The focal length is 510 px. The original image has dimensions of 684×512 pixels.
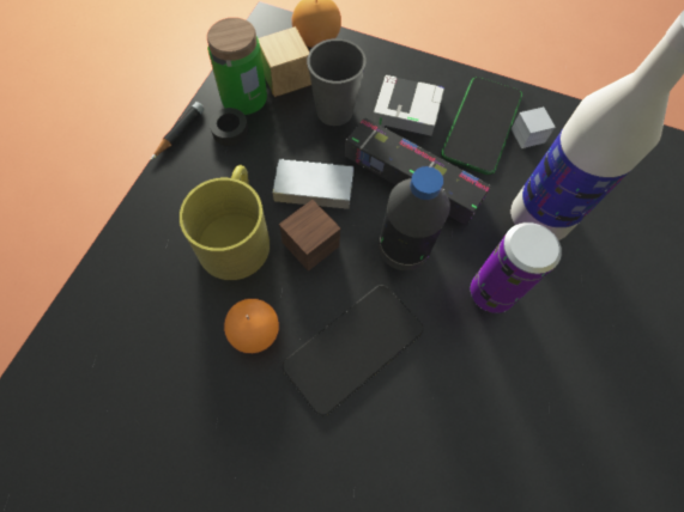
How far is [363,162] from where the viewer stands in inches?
26.61

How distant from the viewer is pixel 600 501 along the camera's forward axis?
0.536 meters

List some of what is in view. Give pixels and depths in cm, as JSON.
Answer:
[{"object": "mug", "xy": [227, 225], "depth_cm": 64.0}, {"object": "bottle", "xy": [612, 130], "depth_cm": 46.9}, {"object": "box", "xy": [407, 157], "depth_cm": 65.1}]

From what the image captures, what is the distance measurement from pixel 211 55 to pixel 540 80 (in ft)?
4.987

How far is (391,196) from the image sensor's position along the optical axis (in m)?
0.541

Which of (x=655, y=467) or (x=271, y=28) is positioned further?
(x=271, y=28)

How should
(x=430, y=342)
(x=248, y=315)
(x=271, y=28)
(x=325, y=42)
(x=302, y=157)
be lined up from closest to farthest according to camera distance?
(x=248, y=315) < (x=430, y=342) < (x=325, y=42) < (x=302, y=157) < (x=271, y=28)

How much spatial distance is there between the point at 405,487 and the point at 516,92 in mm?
541

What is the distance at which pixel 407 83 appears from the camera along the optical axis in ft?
2.334

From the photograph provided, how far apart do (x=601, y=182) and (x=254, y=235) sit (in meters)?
0.355

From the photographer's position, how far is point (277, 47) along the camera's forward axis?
2.267 feet

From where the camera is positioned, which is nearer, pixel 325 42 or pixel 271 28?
pixel 325 42

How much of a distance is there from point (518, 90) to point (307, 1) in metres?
0.324

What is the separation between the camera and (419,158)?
0.651 m

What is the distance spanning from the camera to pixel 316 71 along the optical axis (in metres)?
0.671

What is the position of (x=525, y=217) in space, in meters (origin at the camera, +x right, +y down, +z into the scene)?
(0.220, -0.047, 0.631)

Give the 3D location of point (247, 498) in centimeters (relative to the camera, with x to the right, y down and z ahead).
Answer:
(-9.7, 24.8, 52.2)

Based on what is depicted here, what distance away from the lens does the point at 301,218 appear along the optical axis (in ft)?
1.953
